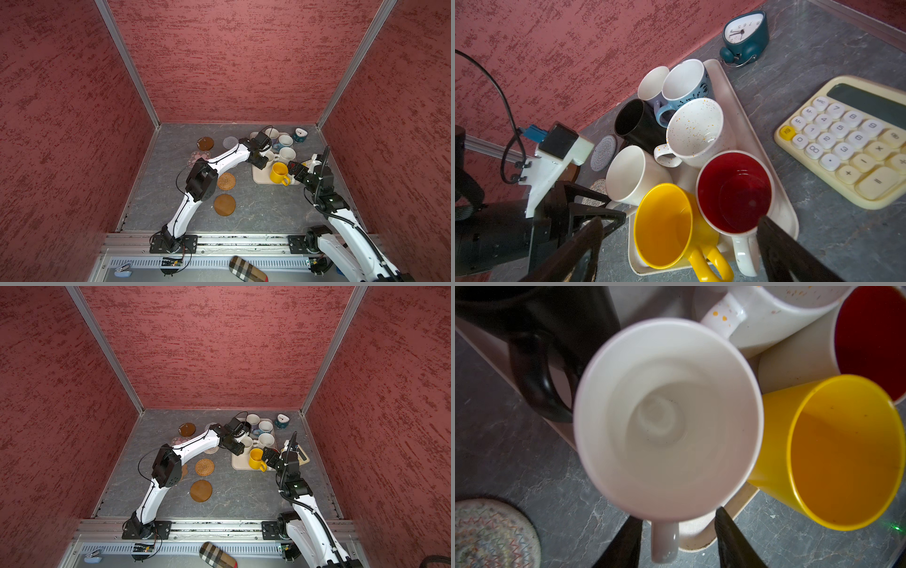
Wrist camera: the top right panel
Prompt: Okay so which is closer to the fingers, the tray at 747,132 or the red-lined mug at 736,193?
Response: The red-lined mug.

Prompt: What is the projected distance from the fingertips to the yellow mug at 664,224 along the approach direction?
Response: About 10 cm.

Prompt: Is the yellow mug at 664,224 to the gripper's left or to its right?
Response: Left.

